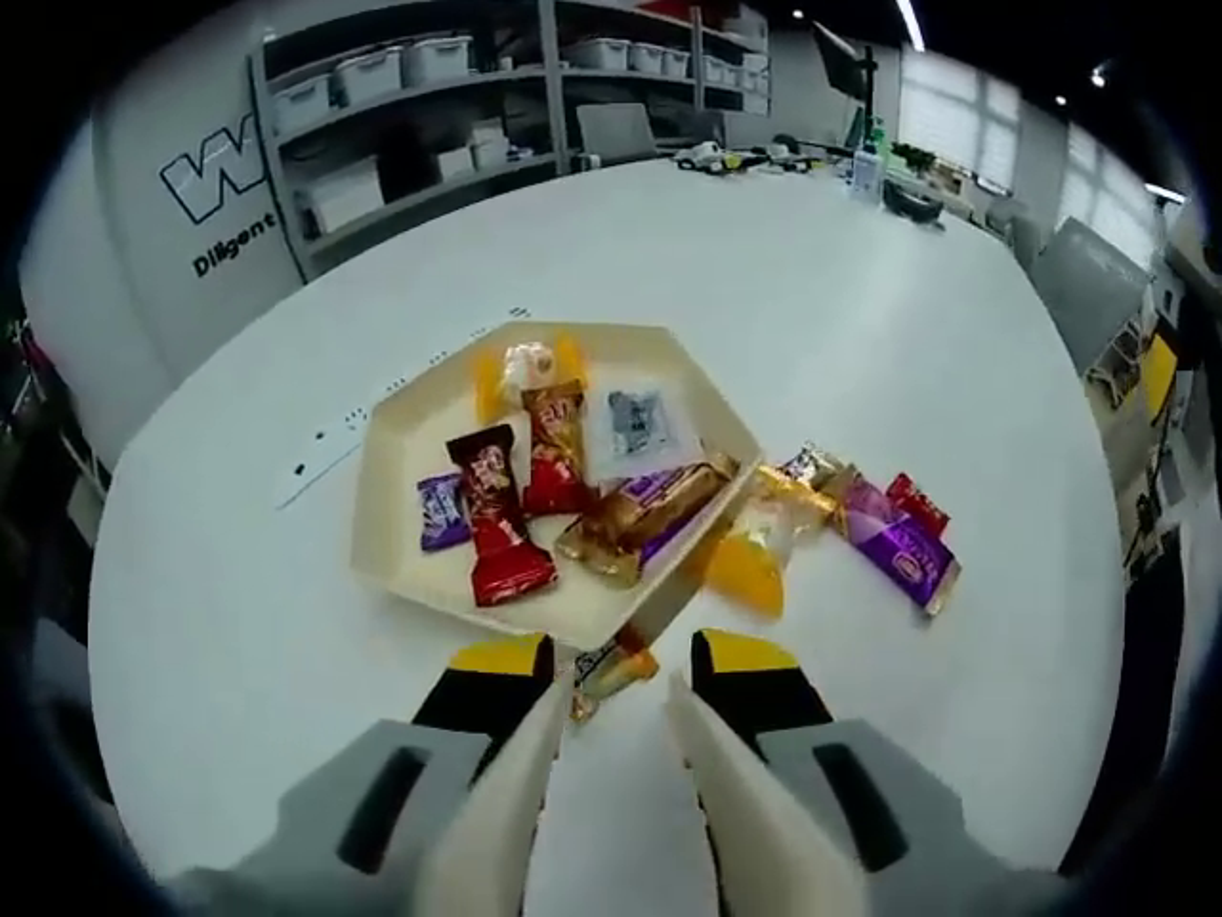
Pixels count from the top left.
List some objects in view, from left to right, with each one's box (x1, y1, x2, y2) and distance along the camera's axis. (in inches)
- white storage bin: [306, 157, 384, 235]; 48.3 in
- gray metal shelf: [306, 153, 558, 256]; 49.5 in
- beige octagonal tray: [351, 321, 760, 650]; 9.1 in
- small purple candy packet: [416, 472, 472, 552]; 7.2 in
- white storage bin: [435, 147, 474, 181]; 64.3 in
- red candy bar: [447, 424, 558, 608]; 6.5 in
- gray chair: [577, 103, 657, 164]; 71.8 in
- clear desiccant packet: [584, 378, 705, 483]; 8.3 in
- small purple candy packet: [834, 474, 960, 617]; 6.2 in
- red candy bar: [886, 472, 949, 537]; 7.1 in

